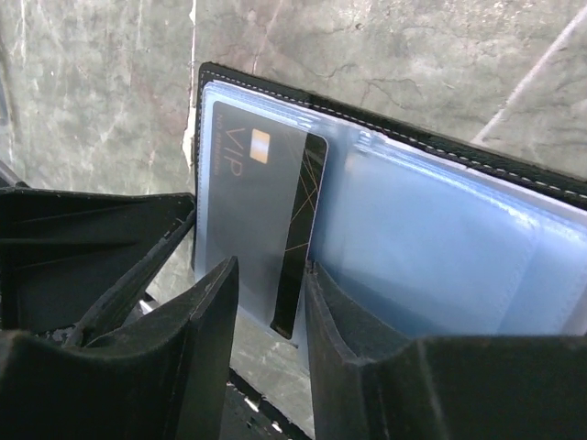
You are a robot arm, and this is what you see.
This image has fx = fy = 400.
Pixel [304, 80] farther than pixel [479, 203] by in cm? 2.9 centimeters
Does pixel [563, 95] fall at a range of less than 4 centimeters from the camera? nope
Please tell me the depth of pixel [371, 128] as seen from the camera. Answer in cm. 12.2 centimeters
Please verify whether the lens is less than 20 centimeters from pixel [500, 204]. yep
Tell me the distance from the camera to pixel [219, 355]. Answer in cm. 10.6 centimeters
